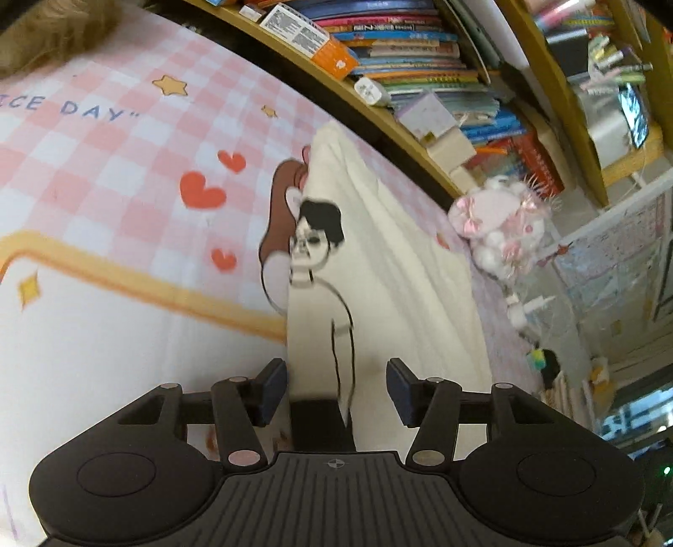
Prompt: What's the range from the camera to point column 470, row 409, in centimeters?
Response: approx. 8.9 centimeters

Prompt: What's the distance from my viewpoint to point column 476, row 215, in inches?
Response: approx. 18.9 inches

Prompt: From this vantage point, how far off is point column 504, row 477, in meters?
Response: approx. 0.048 meters

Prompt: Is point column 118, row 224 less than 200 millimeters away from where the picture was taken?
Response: yep

